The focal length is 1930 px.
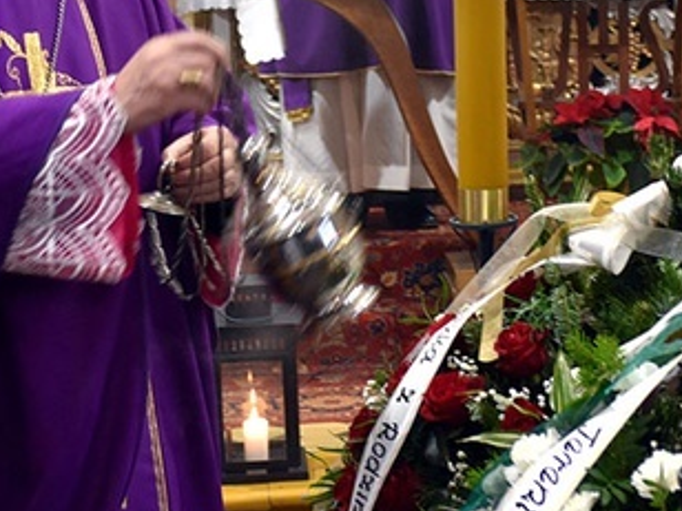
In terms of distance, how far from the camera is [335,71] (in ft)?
23.9

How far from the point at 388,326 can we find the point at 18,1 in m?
3.40

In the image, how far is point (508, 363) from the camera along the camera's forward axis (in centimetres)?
225

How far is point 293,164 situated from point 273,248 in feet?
0.68

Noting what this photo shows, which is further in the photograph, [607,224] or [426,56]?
[426,56]

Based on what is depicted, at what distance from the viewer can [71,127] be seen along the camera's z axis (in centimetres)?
217

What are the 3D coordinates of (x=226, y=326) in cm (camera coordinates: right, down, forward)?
(-24, 15, 411)

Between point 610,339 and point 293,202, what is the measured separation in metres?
0.45

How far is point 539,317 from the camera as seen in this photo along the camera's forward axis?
2361 mm

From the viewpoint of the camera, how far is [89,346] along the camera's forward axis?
232 cm

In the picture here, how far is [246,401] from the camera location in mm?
4551

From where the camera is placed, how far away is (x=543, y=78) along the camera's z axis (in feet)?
27.3

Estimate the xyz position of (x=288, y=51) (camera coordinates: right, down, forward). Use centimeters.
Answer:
(-20, -77, 727)

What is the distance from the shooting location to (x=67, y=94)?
220 centimetres

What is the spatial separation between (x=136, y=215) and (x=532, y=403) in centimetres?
52

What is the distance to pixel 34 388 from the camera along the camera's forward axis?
2318 mm

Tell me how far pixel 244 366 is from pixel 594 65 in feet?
15.5

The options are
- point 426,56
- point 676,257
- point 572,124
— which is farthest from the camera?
point 426,56

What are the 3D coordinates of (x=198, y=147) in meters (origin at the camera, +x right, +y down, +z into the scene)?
(-0.17, -0.13, 2.33)

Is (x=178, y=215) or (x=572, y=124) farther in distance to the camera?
(x=572, y=124)

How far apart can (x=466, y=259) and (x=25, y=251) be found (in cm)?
459

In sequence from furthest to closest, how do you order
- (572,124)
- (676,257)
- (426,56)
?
1. (426,56)
2. (572,124)
3. (676,257)

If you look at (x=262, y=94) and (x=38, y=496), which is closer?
(x=38, y=496)
